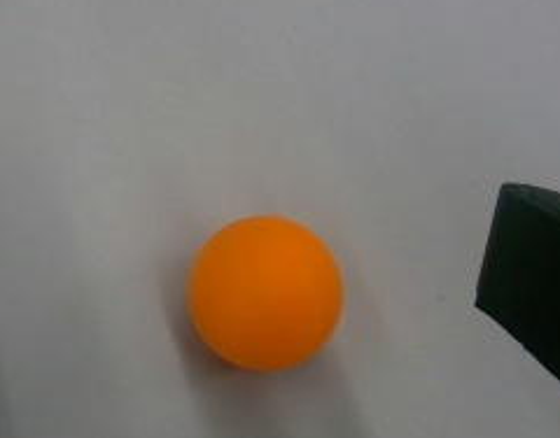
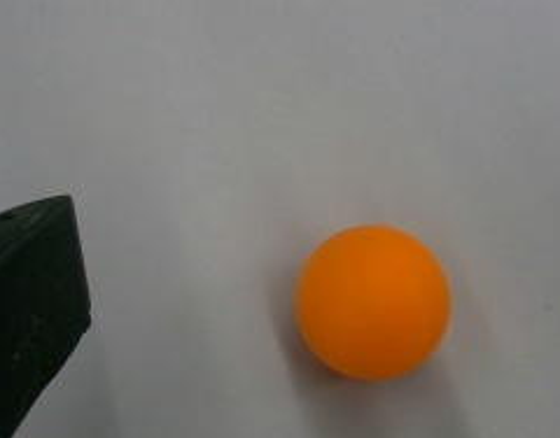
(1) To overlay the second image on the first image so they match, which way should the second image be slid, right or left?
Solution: left
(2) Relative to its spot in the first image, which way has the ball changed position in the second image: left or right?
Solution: right
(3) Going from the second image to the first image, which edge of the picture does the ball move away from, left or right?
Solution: right
